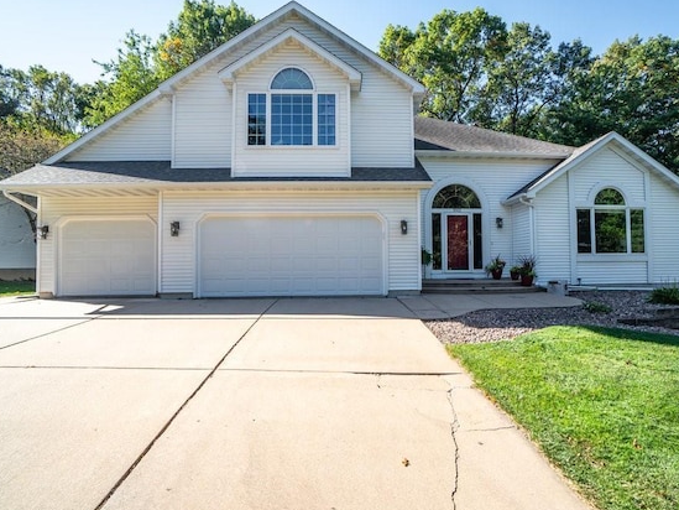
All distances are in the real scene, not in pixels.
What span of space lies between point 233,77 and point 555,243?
1118 centimetres

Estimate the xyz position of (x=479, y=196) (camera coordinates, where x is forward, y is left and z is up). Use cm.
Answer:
(1228, -501, 210)

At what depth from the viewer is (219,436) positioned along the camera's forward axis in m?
2.71

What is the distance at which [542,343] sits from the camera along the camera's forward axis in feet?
15.9

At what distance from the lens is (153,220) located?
10.6 metres

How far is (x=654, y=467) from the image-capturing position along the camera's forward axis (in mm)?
2102

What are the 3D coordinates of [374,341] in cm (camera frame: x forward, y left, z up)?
(531, -54, -131)

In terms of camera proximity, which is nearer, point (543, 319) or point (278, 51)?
point (543, 319)

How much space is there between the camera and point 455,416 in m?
2.95

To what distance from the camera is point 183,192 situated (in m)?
9.95

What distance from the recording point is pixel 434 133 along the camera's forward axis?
14.0 metres

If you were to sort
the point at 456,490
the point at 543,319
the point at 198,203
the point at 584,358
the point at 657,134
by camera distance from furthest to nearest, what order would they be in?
the point at 657,134 → the point at 198,203 → the point at 543,319 → the point at 584,358 → the point at 456,490

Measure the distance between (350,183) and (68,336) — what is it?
22.0 feet

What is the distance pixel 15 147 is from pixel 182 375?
2044cm

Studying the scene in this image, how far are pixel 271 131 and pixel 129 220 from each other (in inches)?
196

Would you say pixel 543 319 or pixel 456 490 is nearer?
pixel 456 490

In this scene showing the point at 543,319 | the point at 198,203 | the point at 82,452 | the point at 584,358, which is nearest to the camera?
the point at 82,452

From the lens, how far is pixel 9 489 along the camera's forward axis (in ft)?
7.14

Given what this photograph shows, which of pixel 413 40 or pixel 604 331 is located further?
pixel 413 40

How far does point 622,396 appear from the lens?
10.2 feet

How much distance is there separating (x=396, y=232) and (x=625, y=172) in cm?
834

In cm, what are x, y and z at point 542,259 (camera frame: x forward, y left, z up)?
(1110, -664, -14)

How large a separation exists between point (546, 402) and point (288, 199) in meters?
8.16
